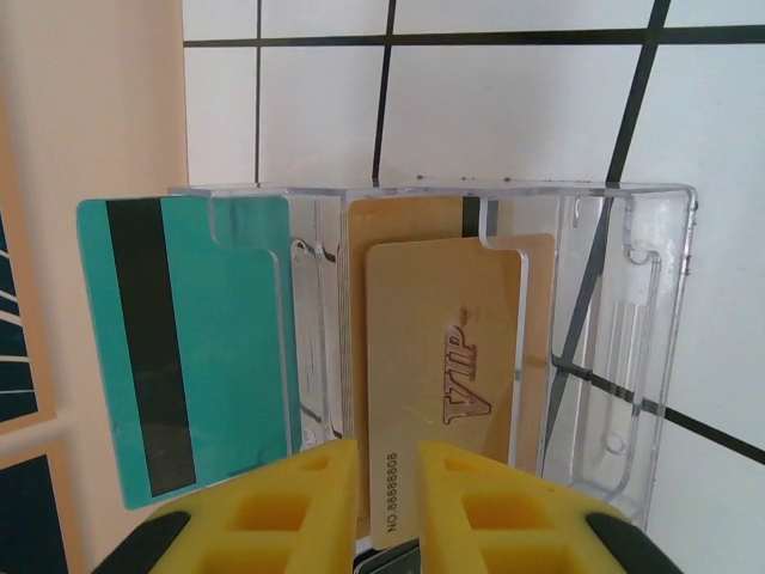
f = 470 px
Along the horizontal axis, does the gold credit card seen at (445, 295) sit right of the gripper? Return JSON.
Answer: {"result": true}
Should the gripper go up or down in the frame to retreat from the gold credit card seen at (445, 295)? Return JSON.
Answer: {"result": "down"}
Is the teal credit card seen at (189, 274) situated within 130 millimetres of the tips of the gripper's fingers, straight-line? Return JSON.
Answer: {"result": true}
